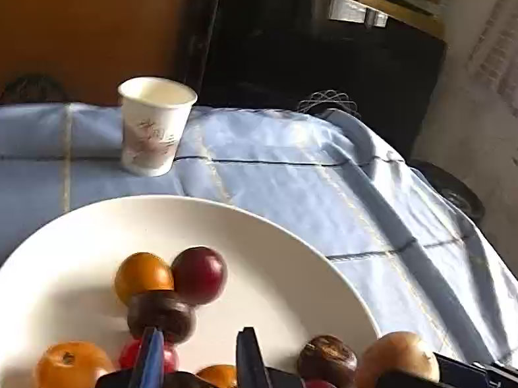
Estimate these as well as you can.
**Question:** To move the white plate at x=49, y=294 toward the frame edge it is already nearest, should the wrist yaw left or right?
1: left 2: right
**Answer:** 2

**Question:** Suppose the photo fades out column by column, beginning on the left. Is the white plate at x=49, y=294 gone before the middle of the picture?
1: yes 2: no
**Answer:** 1

